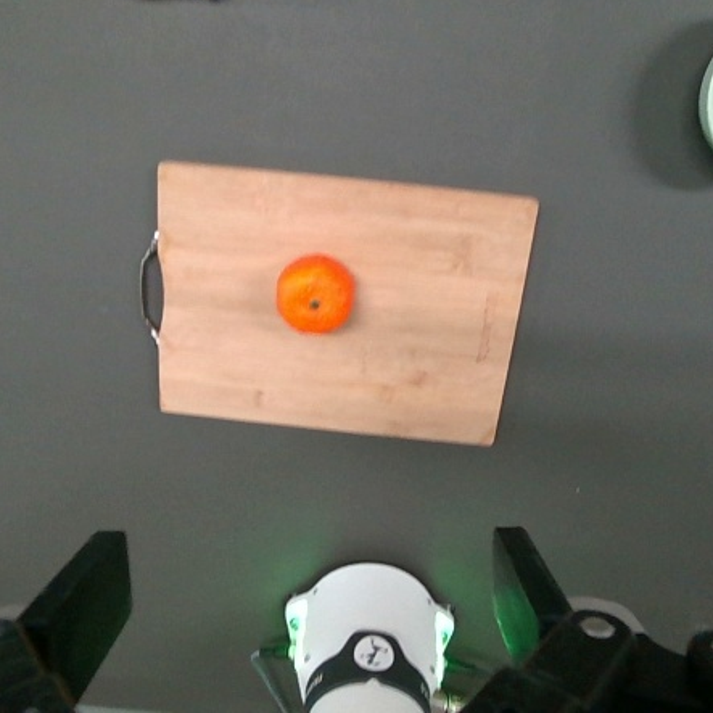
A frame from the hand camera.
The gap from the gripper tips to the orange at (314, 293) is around thirty-six centimetres.
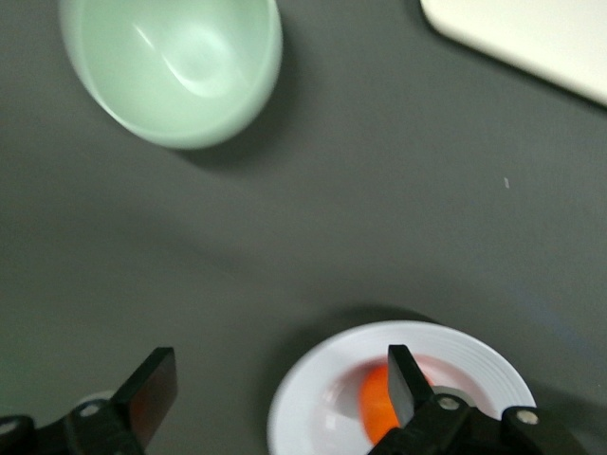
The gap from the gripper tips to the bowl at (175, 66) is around twenty-four centimetres.
